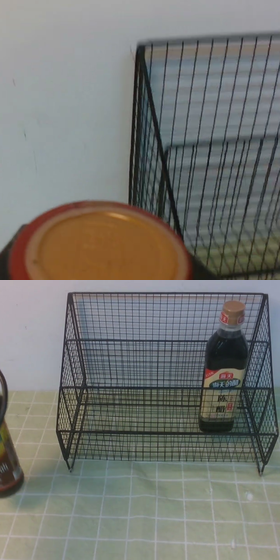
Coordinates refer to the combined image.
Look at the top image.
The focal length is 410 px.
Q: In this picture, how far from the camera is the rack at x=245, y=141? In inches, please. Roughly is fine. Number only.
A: 17
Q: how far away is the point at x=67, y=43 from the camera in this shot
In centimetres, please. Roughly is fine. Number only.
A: 32
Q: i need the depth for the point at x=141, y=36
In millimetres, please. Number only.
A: 345
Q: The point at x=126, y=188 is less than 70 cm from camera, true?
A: Yes
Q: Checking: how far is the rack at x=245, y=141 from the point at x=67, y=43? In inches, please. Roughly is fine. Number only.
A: 8
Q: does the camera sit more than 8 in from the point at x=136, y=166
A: Yes
